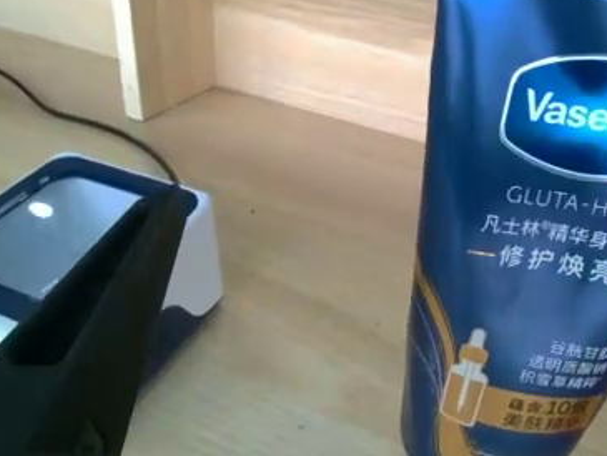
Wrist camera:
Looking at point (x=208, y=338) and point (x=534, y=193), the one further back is point (x=208, y=338).
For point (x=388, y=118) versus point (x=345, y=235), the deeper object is point (x=388, y=118).
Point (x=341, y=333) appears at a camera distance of 29 cm.
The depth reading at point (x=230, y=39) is 52 cm.
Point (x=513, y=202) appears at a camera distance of 13 cm.
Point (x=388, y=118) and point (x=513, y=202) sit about 37 cm from each other.
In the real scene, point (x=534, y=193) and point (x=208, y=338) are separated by 20 cm, point to point.
